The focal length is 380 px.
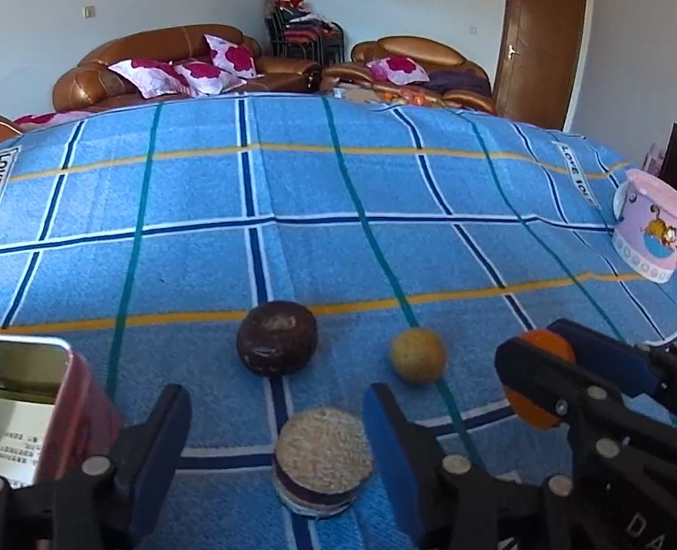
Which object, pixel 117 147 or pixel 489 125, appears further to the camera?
pixel 489 125

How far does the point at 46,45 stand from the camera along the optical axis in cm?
145.5

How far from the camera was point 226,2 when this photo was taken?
282.7cm

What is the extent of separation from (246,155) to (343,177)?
0.258 ft

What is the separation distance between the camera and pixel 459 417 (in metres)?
0.159

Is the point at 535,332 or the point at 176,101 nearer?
the point at 535,332

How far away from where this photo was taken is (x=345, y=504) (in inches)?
4.45

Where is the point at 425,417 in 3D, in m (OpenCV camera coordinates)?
(0.041, 0.063, 0.157)

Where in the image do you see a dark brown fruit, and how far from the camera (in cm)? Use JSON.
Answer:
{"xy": [277, 338], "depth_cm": 15.6}

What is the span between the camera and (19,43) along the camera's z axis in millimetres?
1269

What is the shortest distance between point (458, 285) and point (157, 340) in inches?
7.05

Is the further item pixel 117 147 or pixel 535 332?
pixel 117 147

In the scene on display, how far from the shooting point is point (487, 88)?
305.5 cm

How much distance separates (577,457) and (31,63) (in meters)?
2.644

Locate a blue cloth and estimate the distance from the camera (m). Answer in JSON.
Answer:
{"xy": [194, 196], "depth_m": 0.251}

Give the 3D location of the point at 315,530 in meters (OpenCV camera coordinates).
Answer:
(-0.005, 0.091, 0.112)

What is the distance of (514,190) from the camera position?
1.113 feet

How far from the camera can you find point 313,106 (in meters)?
0.325

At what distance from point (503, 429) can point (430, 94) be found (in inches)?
115.46

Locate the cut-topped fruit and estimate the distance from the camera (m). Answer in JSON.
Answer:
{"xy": [324, 461], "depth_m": 0.109}
